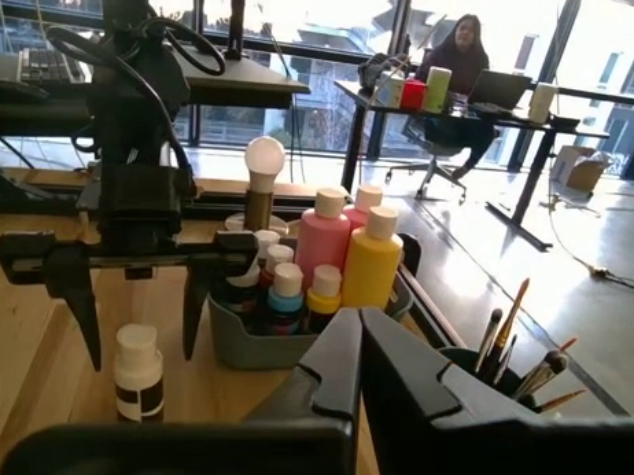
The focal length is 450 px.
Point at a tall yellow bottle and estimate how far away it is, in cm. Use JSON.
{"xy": [376, 245], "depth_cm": 40.9}
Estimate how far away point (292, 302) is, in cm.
41.8
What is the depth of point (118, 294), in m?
0.509
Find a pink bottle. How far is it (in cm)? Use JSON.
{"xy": [324, 225], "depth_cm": 42.9}
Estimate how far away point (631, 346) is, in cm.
212.2
